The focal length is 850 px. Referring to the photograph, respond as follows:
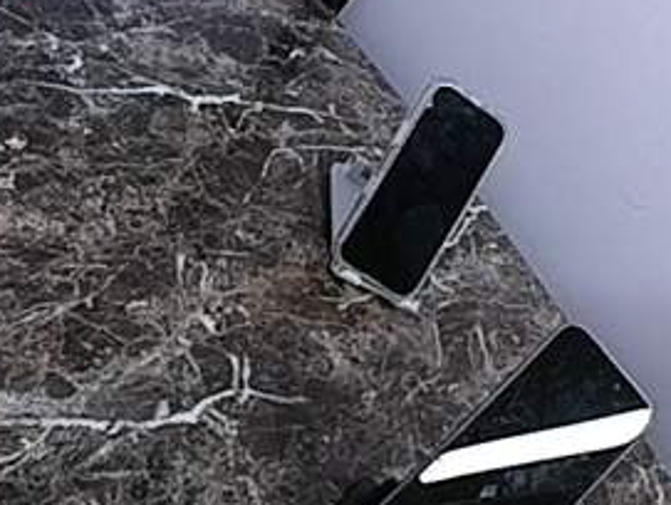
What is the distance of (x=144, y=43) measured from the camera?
648 mm

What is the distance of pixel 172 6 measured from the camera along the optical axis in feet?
2.321

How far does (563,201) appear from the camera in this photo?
2.780 ft

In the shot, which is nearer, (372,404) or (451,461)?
(451,461)

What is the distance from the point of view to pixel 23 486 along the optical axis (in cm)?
36.7

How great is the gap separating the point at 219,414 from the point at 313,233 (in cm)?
19.2

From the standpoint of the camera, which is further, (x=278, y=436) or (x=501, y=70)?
(x=501, y=70)

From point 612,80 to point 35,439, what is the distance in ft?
2.089

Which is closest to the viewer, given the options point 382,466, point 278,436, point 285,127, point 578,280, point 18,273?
point 18,273

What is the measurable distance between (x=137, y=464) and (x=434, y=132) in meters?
0.306

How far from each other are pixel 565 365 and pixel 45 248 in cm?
28.9

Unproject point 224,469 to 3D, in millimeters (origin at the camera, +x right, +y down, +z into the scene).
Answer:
(-59, 117, 445)

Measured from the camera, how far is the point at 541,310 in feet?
2.493

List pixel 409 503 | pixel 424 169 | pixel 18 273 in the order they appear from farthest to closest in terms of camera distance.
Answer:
pixel 424 169
pixel 18 273
pixel 409 503

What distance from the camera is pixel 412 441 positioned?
0.548 m

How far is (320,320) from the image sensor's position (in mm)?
567

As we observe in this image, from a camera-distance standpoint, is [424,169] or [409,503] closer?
[409,503]

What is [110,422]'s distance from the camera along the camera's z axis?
16.51 inches

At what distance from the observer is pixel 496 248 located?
0.779 metres

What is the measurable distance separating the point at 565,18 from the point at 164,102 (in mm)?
428

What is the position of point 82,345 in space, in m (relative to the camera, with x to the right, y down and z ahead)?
(-0.135, 0.050, 0.438)

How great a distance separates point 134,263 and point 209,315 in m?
0.055

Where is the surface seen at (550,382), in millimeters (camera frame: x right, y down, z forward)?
(106, 62, 403)
